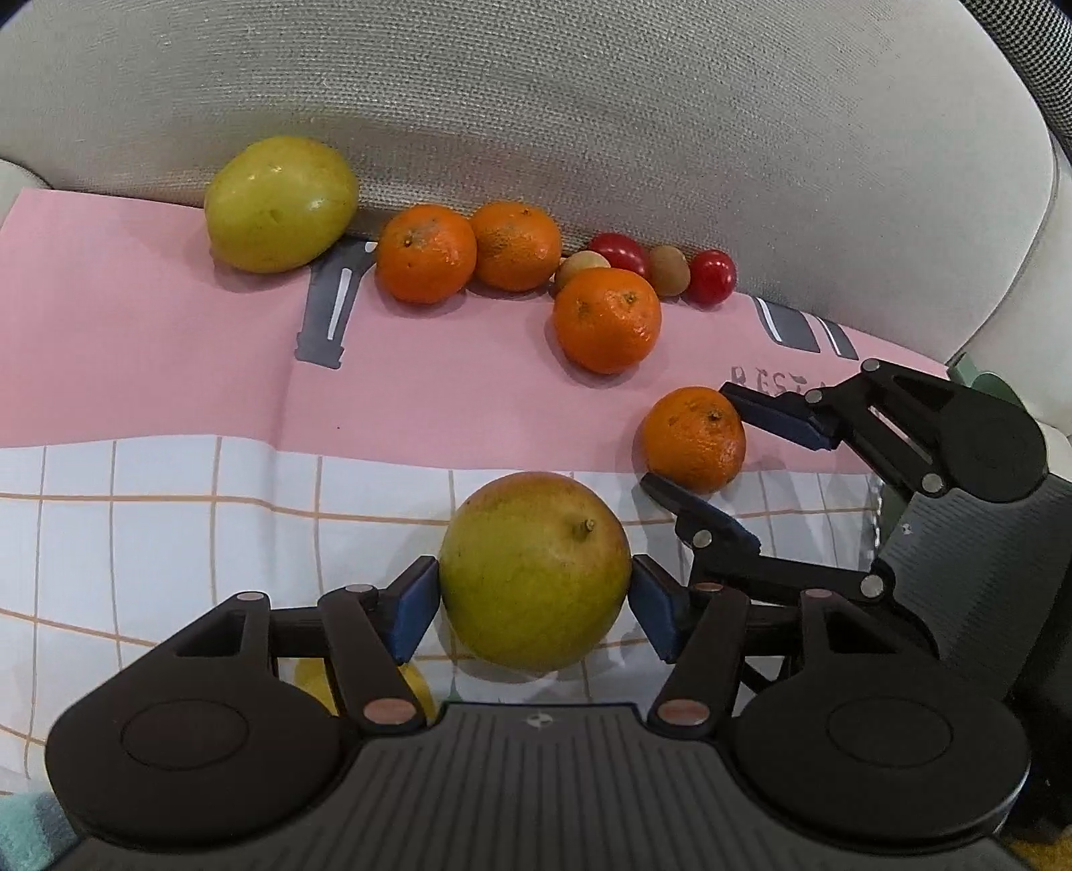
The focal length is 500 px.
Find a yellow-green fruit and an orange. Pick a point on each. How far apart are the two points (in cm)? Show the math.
Yellow-green fruit: at (277, 207), depth: about 15.1 cm
Orange: at (690, 433), depth: about 18.0 cm
Difference in the image plane: about 17.6 cm
Depth difference = 18.0 - 15.1 = 2.9 cm
Straight-line distance = sqrt(difference in the image plane^2 + depth difference^2) = sqrt(17.6^2 + 2.9^2) = 17.8 cm
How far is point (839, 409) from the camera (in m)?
0.164
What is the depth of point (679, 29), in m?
0.153
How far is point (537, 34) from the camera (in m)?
0.153
